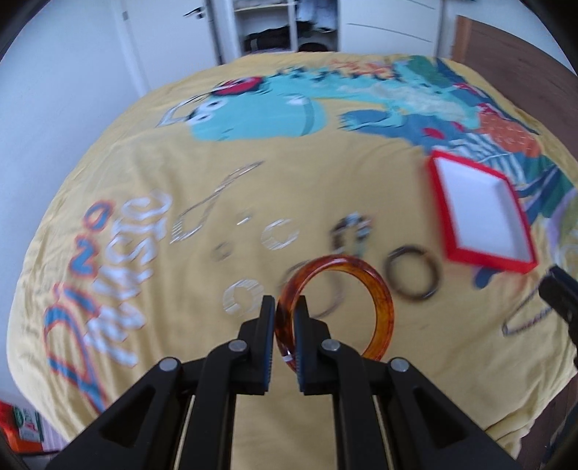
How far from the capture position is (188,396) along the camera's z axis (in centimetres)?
5.8

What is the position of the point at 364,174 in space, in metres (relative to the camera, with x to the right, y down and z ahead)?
(0.123, -0.098, 0.343)

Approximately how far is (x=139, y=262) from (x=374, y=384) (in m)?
0.326

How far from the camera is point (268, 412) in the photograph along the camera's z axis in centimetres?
17.2

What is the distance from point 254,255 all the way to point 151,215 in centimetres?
19.8

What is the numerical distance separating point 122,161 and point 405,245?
624 mm

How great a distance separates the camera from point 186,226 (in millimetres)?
310

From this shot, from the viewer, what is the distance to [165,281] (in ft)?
0.844

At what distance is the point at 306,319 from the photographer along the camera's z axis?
93 mm

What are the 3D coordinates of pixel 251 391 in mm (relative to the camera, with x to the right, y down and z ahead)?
(-12, 53, 62)

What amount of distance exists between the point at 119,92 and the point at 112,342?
89.01 inches

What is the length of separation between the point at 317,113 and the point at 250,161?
8.88 inches

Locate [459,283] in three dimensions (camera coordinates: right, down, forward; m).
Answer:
(0.227, 0.062, 0.232)

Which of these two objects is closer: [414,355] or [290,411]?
[290,411]

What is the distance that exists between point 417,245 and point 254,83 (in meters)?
0.666

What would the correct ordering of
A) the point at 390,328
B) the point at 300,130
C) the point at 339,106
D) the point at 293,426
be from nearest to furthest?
1. the point at 390,328
2. the point at 293,426
3. the point at 300,130
4. the point at 339,106

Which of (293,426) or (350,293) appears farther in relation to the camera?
(350,293)

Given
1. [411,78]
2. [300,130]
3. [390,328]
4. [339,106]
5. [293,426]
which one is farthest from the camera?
[411,78]

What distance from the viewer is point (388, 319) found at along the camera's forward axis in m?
0.122

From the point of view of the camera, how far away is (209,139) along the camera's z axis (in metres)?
0.431

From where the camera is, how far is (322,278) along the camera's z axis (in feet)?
0.848

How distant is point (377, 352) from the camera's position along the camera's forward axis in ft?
0.384

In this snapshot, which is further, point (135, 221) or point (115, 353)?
point (135, 221)
